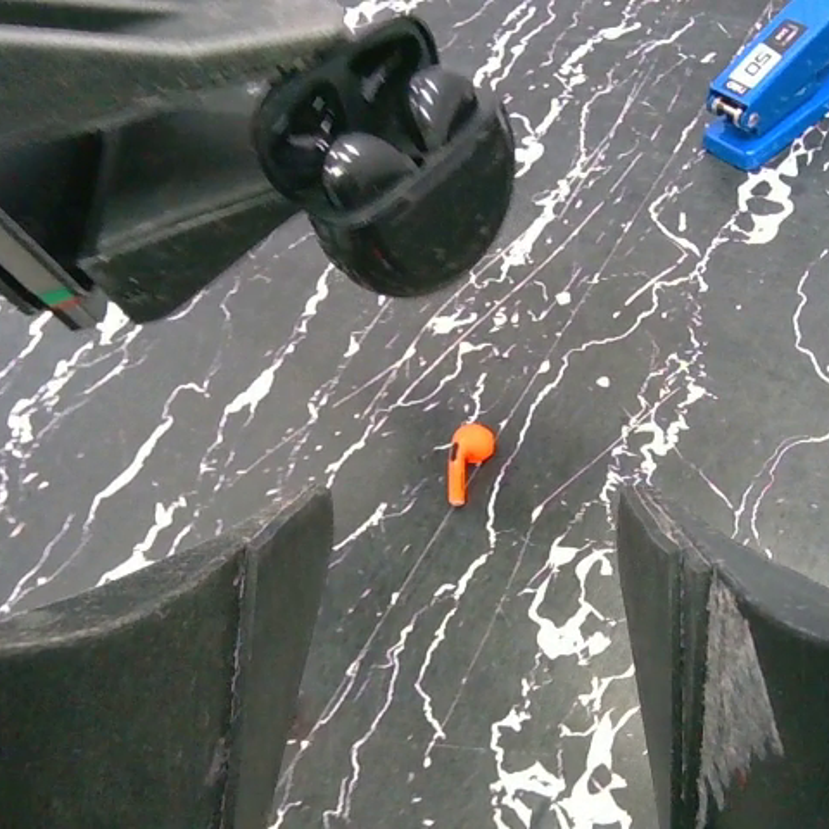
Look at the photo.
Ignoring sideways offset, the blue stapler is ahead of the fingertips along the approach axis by 22 centimeters.
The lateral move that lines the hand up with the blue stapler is 15 centimeters right.
